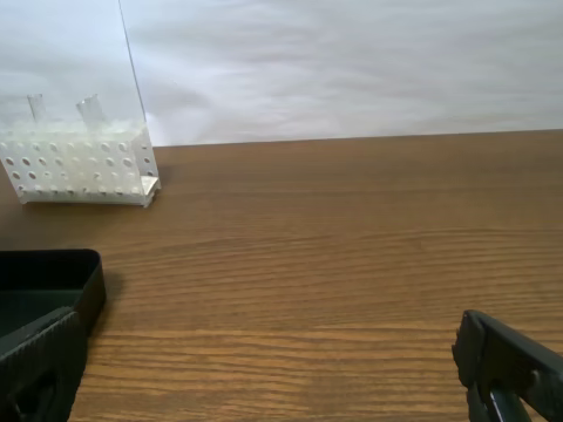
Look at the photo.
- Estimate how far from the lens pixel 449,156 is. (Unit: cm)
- 56.0 cm.
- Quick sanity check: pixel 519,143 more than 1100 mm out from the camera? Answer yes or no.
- No.
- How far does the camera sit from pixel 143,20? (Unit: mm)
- 535 mm.
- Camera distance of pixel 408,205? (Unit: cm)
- 45.2 cm.
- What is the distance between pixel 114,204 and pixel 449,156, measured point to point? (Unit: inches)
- 18.3 in.
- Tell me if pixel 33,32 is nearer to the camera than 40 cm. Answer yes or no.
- No.
